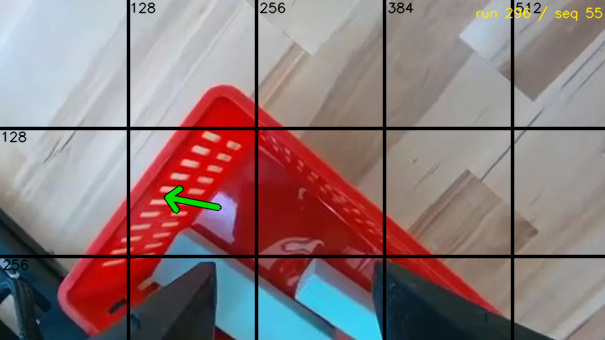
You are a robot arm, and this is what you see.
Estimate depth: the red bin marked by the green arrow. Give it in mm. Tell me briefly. The red bin marked by the green arrow sits about 169 mm away.
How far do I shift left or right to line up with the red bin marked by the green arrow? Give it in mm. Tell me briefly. That's 50 mm left.
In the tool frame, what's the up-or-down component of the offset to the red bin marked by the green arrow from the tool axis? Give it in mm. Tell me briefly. Estimate: 3 mm up.
